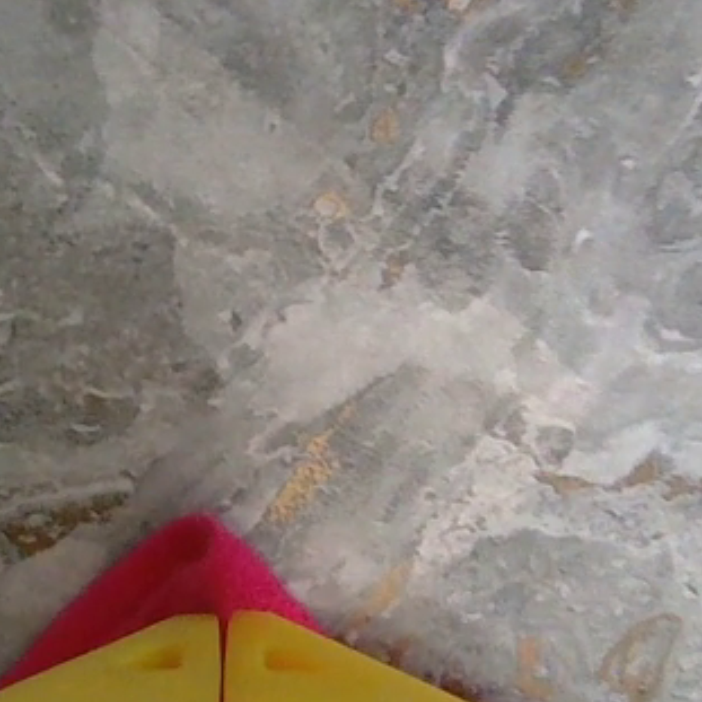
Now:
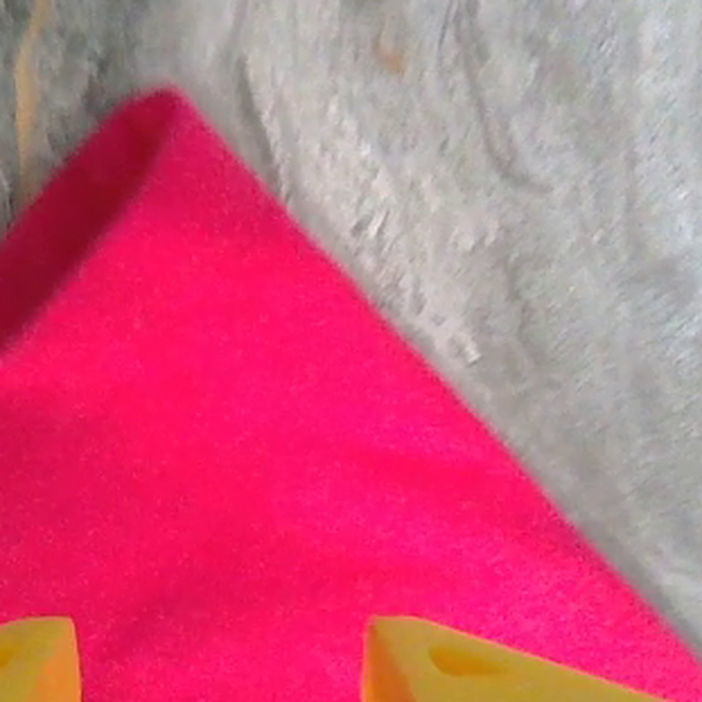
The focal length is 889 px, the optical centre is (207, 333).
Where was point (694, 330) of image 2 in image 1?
out of view
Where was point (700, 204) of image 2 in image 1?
out of view
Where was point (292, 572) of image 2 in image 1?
out of view
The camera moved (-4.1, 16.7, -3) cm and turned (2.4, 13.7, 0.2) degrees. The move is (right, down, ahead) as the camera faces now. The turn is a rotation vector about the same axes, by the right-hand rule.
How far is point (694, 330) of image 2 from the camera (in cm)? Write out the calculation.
Same point in image 1: out of view, so can't triangulate
Estimated depth: about 23.4 cm
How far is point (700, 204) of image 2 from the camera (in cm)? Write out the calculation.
Same point in image 1: out of view, so can't triangulate
Estimated depth: about 22.1 cm
